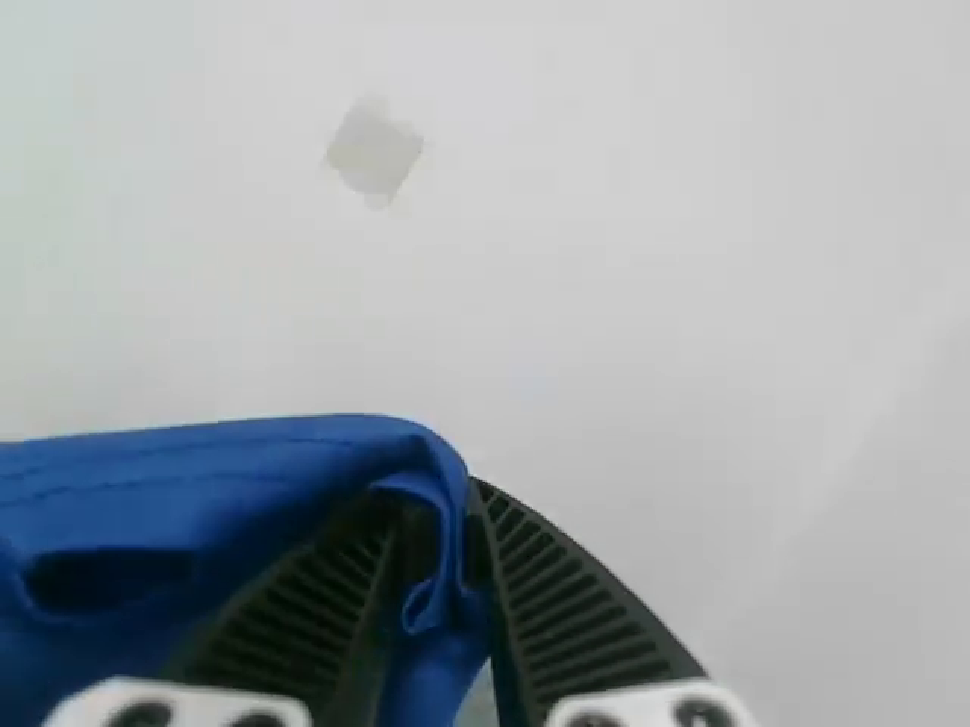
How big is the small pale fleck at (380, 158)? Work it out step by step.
Real span ≈ 6.0 cm
Edge pixels: (341, 124), (404, 178)
Span in the image = √((404 - 341)² + (178 - 124)²) = 83 px
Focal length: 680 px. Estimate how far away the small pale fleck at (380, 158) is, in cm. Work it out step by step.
Distance from the camera = focal length × real span / span in the image = 680 × 6.0 / 83 = 49.2 cm
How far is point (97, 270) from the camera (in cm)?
51.0
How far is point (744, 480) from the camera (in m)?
0.671
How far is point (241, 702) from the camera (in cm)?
7.3
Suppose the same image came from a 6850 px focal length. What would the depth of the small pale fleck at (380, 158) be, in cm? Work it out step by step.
Distance from the camera = focal length × real span / span in the image = 6850 × 6.0 / 83 = 495.2 cm
